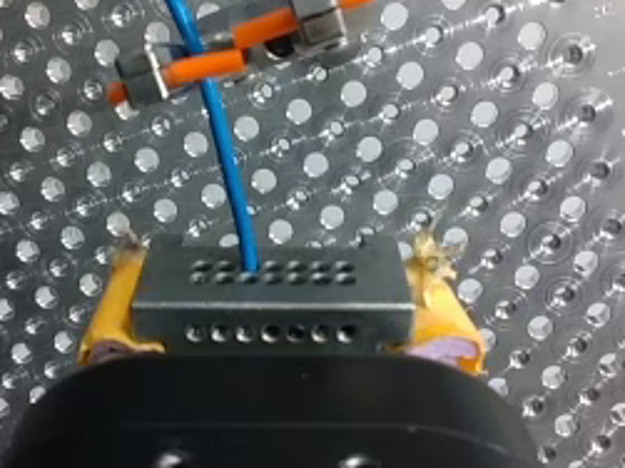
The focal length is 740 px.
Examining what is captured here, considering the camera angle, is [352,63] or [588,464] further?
[588,464]

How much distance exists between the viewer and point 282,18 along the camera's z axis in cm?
10.1

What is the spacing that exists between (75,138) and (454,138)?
139 millimetres

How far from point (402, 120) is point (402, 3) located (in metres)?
0.039

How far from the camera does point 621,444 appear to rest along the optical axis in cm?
28.6

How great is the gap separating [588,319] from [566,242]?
30mm

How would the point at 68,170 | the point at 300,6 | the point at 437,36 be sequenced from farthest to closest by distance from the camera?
the point at 68,170 → the point at 437,36 → the point at 300,6

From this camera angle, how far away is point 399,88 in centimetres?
26.0

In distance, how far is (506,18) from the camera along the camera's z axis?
9.86 inches

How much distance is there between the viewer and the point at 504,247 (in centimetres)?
27.1

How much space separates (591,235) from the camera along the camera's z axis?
266 mm

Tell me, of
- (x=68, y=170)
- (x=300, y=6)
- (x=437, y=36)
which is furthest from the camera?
(x=68, y=170)

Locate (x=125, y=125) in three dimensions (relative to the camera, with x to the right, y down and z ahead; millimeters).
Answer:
(-69, -40, 273)

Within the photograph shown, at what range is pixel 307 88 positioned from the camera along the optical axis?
26.3 cm

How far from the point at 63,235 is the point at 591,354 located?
204 millimetres

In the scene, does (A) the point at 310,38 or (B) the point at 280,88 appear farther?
(B) the point at 280,88

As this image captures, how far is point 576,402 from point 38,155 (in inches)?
8.75

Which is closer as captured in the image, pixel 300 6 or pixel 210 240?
pixel 300 6

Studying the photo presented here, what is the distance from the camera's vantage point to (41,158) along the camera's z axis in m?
0.280

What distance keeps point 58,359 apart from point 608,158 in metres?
0.223

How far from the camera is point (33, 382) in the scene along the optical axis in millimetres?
307

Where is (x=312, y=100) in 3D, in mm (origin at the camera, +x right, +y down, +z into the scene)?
(0, -47, 264)

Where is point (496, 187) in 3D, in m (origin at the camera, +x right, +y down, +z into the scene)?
(0.064, -0.016, 0.265)
